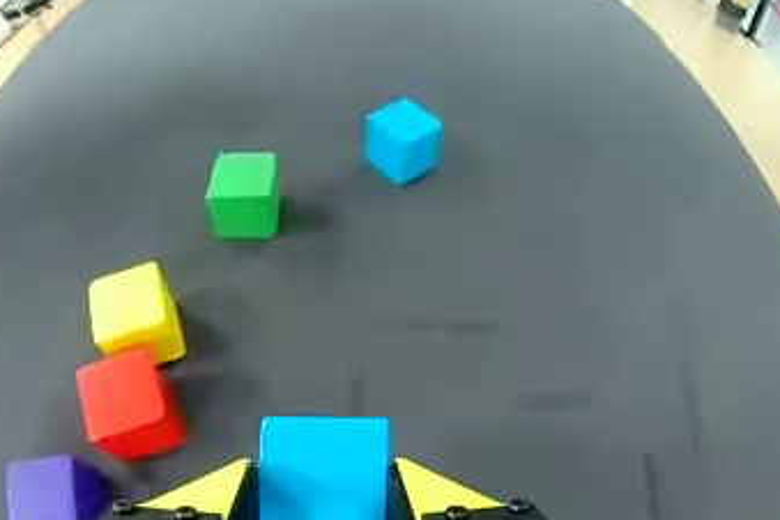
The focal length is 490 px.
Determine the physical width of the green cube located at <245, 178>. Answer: about 0.033 m
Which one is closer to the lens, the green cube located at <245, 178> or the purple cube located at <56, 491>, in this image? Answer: the purple cube
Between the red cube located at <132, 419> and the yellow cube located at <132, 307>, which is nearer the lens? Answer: the red cube
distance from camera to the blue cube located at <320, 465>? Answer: about 0.103 m
